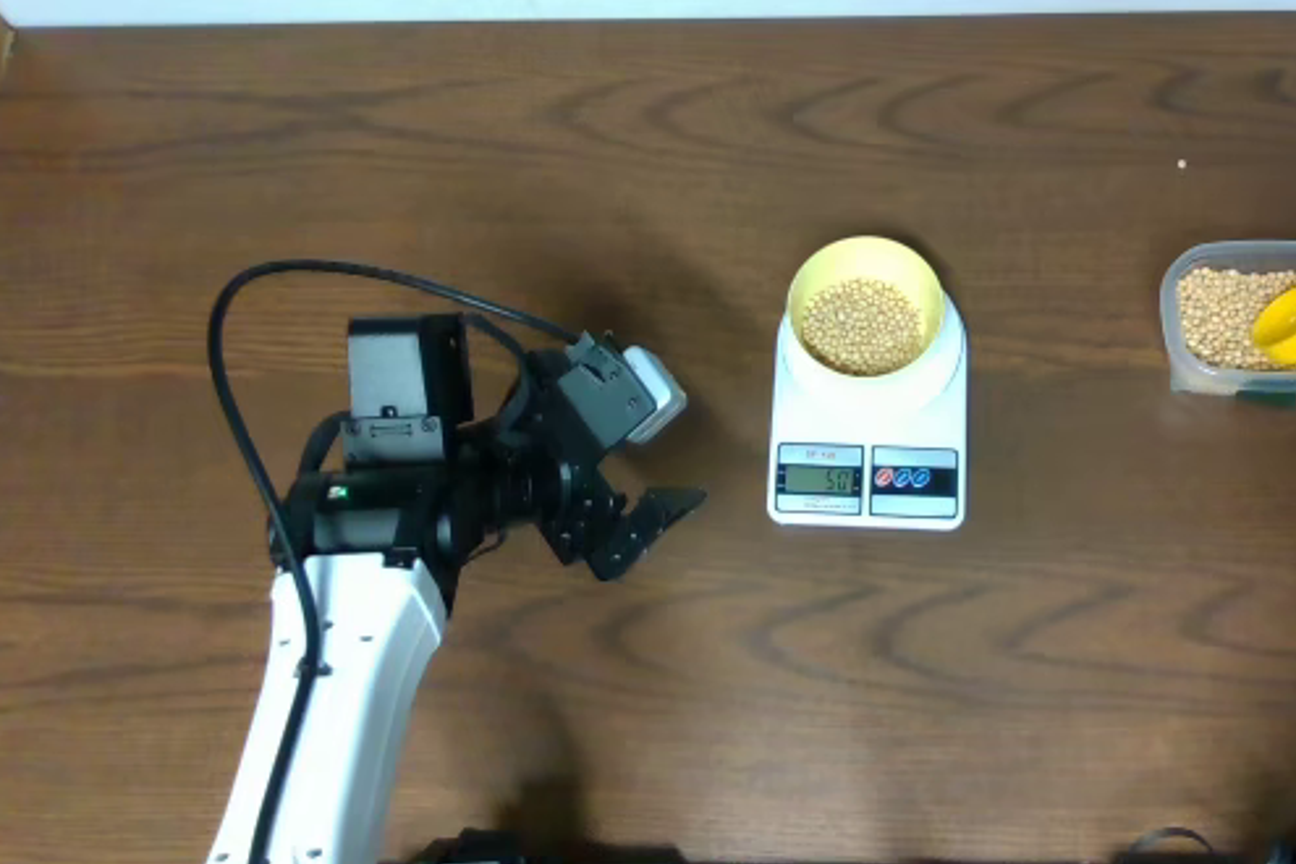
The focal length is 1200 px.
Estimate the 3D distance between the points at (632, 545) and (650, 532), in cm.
1.4
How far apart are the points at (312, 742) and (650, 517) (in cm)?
26.3
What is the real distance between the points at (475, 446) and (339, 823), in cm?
24.6
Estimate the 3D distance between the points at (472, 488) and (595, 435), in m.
0.123
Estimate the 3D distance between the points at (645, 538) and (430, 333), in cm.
17.4
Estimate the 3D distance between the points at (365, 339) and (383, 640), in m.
0.163
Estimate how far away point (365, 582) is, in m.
0.514
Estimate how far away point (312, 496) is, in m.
0.548
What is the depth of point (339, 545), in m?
0.528
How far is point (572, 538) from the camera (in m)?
0.699
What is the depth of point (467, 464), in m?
0.635
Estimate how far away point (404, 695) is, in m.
0.520
